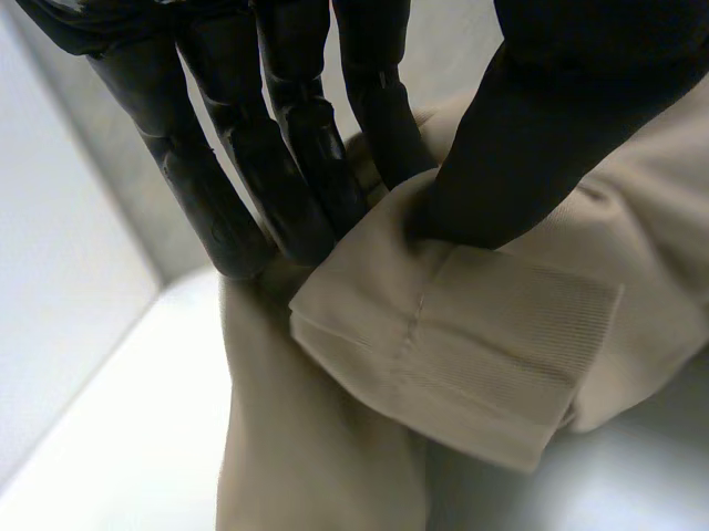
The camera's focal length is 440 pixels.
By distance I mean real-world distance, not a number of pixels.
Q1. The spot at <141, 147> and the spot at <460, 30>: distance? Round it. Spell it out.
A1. forty-six centimetres

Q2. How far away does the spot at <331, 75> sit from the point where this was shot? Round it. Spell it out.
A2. fifty-eight centimetres

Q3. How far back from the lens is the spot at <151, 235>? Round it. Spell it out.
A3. sixty-six centimetres

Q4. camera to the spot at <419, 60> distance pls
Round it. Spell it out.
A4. fifty-eight centimetres

